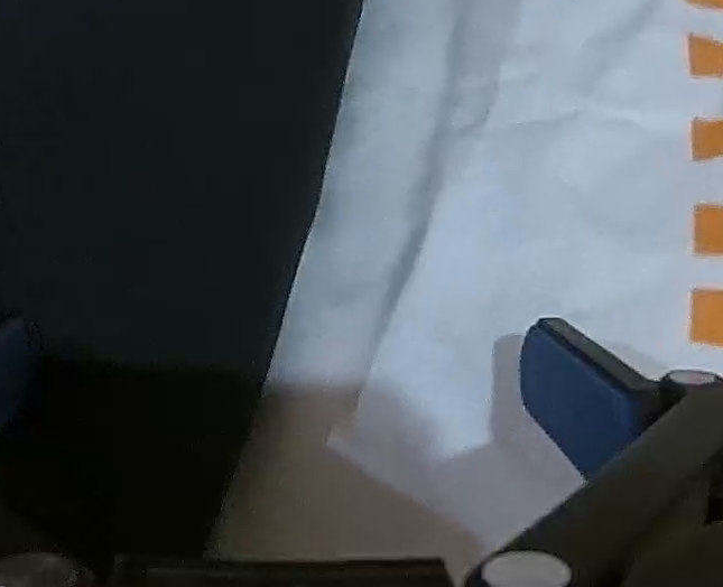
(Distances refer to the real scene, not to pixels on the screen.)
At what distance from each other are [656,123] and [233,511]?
13.6cm

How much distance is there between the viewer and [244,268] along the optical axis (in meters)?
0.17

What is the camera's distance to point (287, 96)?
0.18 m

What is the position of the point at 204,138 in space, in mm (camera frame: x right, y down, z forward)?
(-32, -31, 166)

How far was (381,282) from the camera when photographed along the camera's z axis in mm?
185

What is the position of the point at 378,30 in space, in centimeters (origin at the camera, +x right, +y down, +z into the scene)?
(0.5, -7.6, 23.3)

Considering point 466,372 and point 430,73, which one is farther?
point 430,73

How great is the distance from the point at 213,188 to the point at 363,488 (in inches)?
2.62

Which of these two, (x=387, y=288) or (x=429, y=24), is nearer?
(x=387, y=288)

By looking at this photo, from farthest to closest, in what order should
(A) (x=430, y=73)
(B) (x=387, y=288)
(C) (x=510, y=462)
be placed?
(A) (x=430, y=73)
(B) (x=387, y=288)
(C) (x=510, y=462)

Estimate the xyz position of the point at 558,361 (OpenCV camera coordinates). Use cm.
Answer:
(3.0, 1.1, 12.3)

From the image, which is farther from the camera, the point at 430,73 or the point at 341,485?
the point at 430,73

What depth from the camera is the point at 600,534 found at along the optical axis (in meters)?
0.07

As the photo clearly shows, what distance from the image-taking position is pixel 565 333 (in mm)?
126

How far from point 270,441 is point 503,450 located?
0.05 meters

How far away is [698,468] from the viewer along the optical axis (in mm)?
78

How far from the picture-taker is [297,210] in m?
0.18

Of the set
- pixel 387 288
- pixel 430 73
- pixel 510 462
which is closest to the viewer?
pixel 510 462

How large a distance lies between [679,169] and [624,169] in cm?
1.4

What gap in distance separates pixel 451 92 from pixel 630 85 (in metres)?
0.05

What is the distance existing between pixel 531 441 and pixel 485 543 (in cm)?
2.2

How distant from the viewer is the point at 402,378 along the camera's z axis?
17.1 centimetres

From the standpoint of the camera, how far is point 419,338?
176 millimetres
